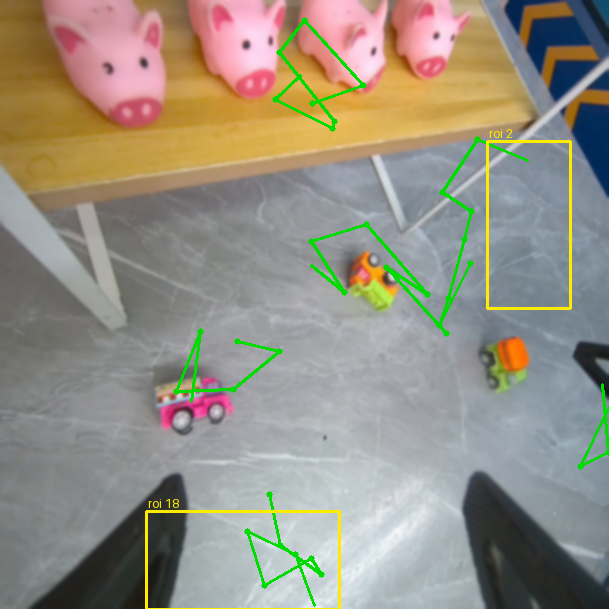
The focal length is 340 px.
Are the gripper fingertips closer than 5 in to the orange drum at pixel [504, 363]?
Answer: No.
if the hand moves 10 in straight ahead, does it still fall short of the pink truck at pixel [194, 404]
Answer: No.
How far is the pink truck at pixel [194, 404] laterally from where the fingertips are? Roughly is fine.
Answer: Left 4 in.
